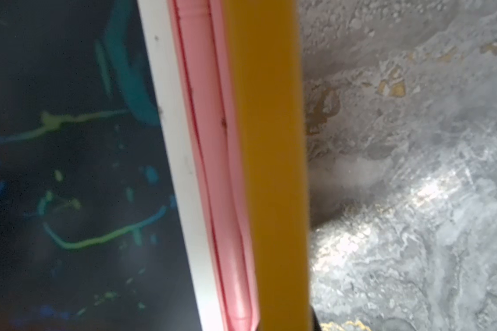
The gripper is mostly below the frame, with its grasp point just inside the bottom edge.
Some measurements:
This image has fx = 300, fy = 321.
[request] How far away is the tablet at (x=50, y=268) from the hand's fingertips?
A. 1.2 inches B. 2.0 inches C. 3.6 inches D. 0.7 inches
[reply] C
